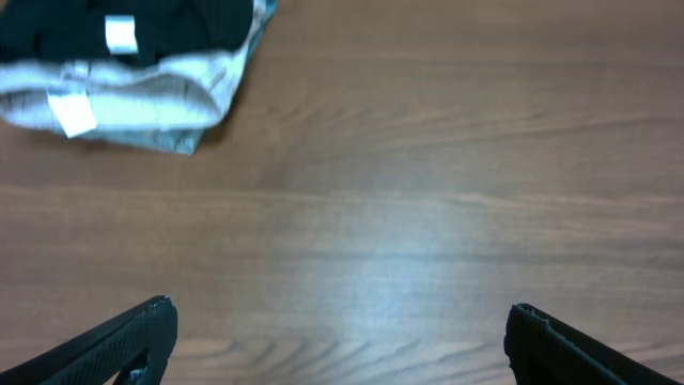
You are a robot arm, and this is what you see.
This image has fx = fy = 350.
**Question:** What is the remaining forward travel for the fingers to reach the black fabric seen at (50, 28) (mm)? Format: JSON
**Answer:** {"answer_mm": 321}

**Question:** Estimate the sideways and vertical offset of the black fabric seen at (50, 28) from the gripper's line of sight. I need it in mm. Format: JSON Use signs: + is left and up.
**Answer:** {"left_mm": 301, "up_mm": 69}

